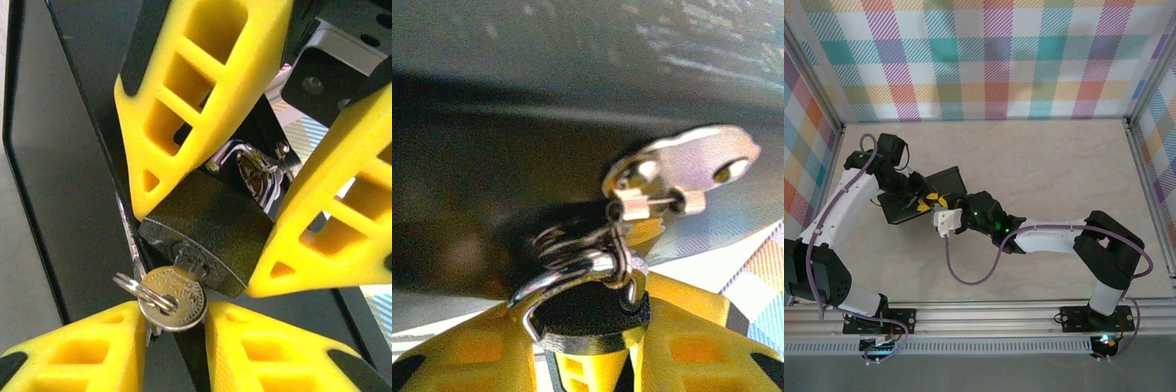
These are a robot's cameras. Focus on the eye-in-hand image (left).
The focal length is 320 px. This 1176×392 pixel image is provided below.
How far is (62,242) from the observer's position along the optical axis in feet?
0.57

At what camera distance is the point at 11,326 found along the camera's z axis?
0.20 metres

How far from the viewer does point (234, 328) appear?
7.3cm

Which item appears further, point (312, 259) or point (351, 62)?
point (351, 62)

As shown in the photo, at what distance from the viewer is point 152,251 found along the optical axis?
0.306 feet

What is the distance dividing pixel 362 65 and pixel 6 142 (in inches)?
9.30

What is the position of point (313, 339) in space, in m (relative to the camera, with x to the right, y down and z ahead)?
(0.024, 0.030, 0.069)

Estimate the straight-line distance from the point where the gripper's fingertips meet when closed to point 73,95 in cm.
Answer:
7.9

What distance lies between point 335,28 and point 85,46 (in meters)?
0.09

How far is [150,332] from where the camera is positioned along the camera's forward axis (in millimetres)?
93

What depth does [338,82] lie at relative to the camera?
0.459 feet

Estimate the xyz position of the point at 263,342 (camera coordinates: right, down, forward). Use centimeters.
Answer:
(1.5, 3.2, 7.2)

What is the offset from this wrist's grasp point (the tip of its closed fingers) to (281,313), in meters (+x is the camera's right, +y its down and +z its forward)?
(0.040, 0.011, 0.036)

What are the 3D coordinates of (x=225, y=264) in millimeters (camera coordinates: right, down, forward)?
(7, 17, 80)

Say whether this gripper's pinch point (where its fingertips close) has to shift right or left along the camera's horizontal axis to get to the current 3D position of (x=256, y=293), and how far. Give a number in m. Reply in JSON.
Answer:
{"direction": "right", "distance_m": 0.021}

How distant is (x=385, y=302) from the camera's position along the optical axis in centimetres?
49.3

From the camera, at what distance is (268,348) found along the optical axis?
0.238 ft

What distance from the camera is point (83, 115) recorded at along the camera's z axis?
10.4cm

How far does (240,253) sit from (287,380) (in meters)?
0.03

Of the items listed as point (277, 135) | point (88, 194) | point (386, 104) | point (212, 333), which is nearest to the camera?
point (386, 104)

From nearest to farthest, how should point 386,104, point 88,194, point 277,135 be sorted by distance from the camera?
1. point 386,104
2. point 88,194
3. point 277,135

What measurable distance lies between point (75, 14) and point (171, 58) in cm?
7.1

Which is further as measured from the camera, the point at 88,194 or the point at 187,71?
the point at 88,194

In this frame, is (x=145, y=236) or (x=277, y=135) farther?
(x=277, y=135)

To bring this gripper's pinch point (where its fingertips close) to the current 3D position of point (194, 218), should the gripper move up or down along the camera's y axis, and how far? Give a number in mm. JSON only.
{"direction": "up", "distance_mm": 30}

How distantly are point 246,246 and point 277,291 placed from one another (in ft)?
0.04

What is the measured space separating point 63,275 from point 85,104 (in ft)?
0.42
